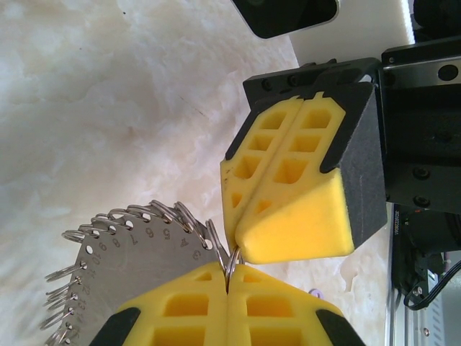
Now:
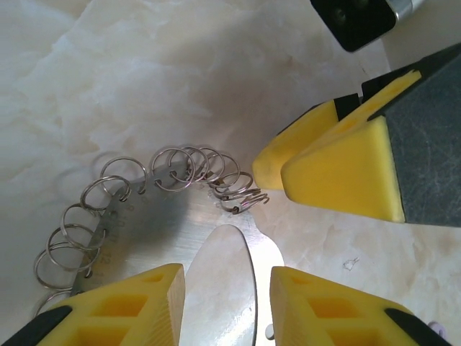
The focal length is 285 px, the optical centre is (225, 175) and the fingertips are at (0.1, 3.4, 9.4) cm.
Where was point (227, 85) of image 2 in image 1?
[77, 177]
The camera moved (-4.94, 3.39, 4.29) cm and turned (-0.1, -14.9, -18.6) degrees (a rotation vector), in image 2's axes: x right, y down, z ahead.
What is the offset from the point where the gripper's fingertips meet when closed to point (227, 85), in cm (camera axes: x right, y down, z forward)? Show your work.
In image 1: (77, 177)
Lens distortion: small
With the camera's turn undone = (77, 177) rotated by (0.1, 14.9, 18.6) degrees = (167, 145)
Disparity in x = 167 - 227 = -60 px
Pixels from centre = 167 - 225 = -58 px
Depth = (focal length * move right - pixels from centre * move ahead) / disparity = (285 * (-4.94) - (-58) * 4.29) / (-60) = (-1407.9 - (-248.82)) / (-60) = -1159.08 / (-60) = 19.3 cm
Right of the camera = (x - centre x) * depth / focal length = (227 - 225) * 19.3 / 285 = 0.1 cm
Down from the camera = (y - centre y) * depth / focal length = (85 - 175) * 19.3 / 285 = -6.1 cm
Offset = (right, down, depth) - fingertips = (0.1, -6.1, 19.3) - (0.1, 3.4, 9.4) = (0.0, -9.5, 9.9) cm
Is that point where the fingertips would close? no
